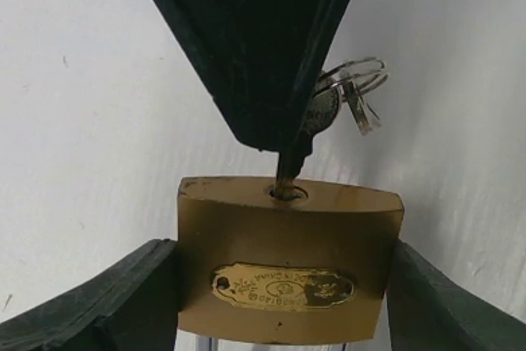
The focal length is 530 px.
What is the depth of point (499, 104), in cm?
18.5
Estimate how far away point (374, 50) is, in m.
0.196
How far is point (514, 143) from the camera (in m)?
0.183
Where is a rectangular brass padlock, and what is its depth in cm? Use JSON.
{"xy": [274, 270], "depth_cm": 13.4}
